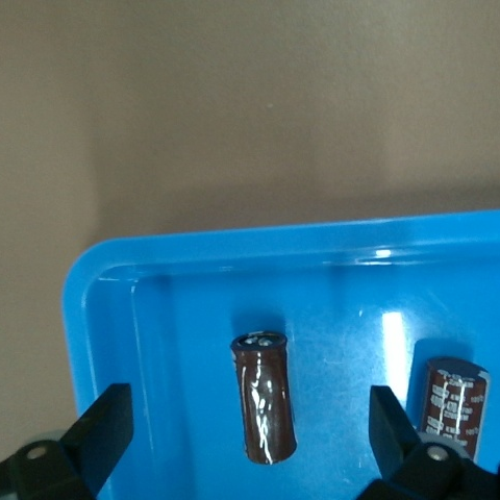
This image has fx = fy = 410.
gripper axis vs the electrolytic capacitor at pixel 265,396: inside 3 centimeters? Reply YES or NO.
YES.
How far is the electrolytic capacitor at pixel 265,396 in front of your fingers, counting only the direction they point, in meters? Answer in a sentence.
Only counting the approach direction, the electrolytic capacitor at pixel 265,396 is forward of the fingertip plane by 0.036 meters.
